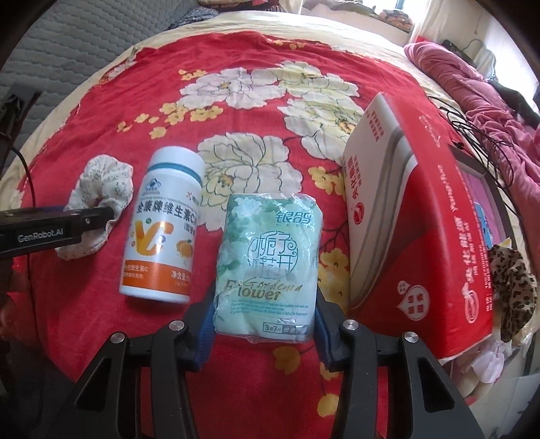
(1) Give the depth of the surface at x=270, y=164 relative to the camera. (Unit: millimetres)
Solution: 180 millimetres
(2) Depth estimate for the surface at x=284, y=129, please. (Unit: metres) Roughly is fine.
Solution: 0.20 metres
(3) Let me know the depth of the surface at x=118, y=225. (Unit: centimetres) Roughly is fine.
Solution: 15 centimetres
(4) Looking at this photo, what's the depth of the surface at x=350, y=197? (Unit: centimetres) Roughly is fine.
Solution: 16 centimetres
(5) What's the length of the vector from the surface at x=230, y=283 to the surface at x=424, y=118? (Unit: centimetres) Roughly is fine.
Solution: 19 centimetres
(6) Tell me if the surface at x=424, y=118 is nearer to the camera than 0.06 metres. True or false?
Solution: false
